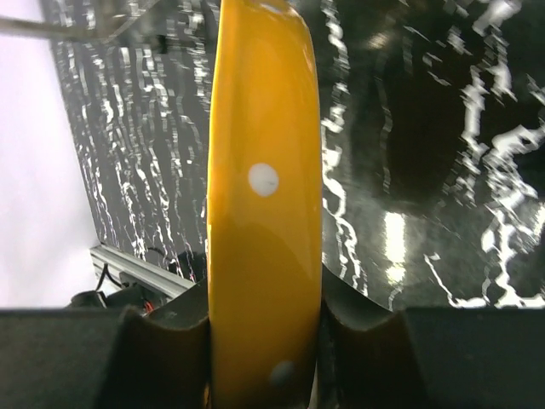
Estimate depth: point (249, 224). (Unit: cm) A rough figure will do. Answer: about 7 cm
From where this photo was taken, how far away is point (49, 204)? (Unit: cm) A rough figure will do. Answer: about 82 cm
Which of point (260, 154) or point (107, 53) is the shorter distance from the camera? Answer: point (260, 154)
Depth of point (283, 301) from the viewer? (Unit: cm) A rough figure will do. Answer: about 8 cm
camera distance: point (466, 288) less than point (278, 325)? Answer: no
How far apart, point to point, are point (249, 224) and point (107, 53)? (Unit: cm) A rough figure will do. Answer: about 60 cm
